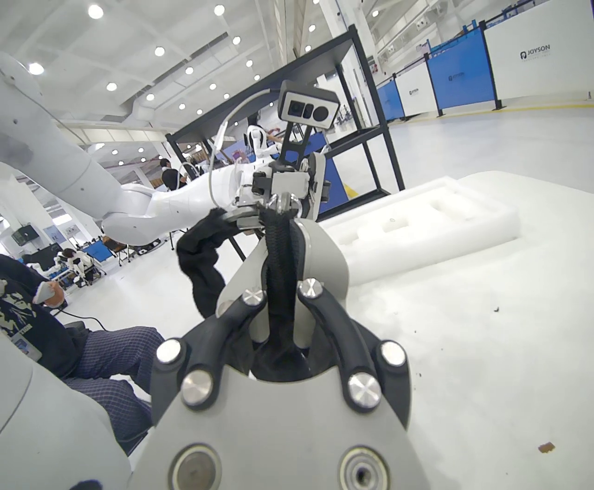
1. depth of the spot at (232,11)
The spot at (232,11) sits about 4.558m away.
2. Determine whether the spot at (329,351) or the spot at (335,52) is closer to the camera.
The spot at (329,351) is closer.
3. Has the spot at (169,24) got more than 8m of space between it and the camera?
No.
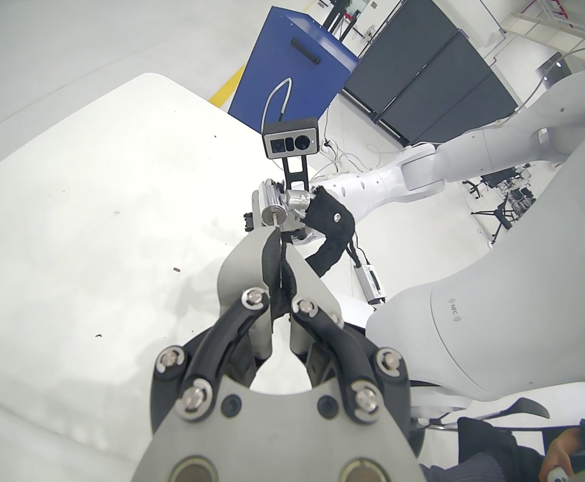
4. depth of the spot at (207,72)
The spot at (207,72) sits about 1.927m away.
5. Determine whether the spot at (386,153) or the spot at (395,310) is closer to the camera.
The spot at (395,310) is closer.
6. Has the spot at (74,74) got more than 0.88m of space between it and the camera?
Yes.
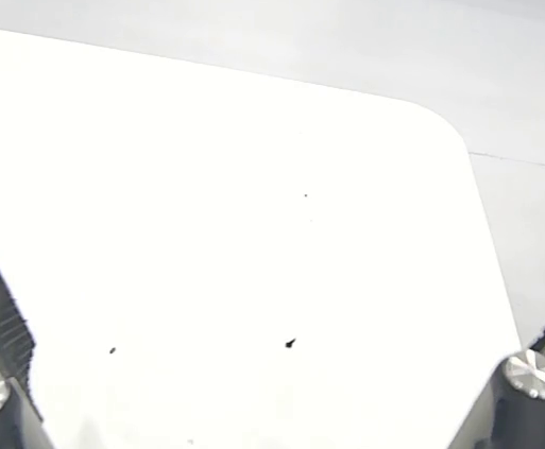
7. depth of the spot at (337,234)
The spot at (337,234) sits about 0.328m away.
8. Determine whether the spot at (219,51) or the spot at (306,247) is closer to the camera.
The spot at (306,247) is closer.
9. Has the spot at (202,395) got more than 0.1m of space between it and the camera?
Yes.
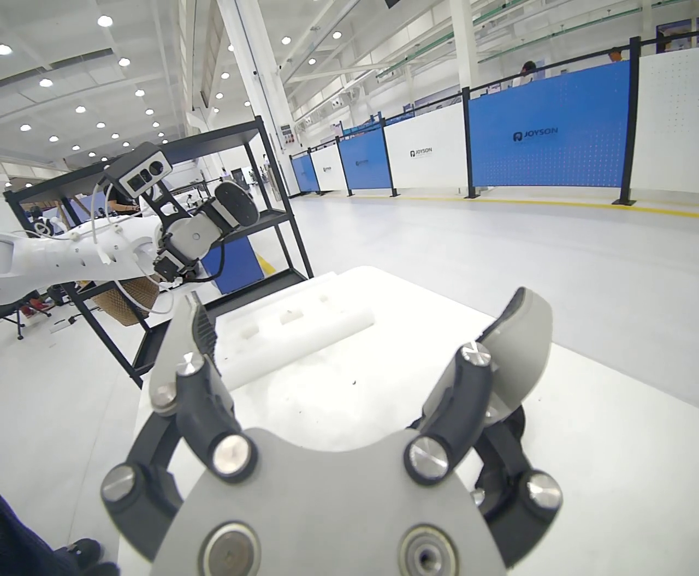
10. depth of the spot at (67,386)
The spot at (67,386) sits about 1.700m away.
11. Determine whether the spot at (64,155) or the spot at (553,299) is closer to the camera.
The spot at (553,299) is closer.
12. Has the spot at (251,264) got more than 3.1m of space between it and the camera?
No.
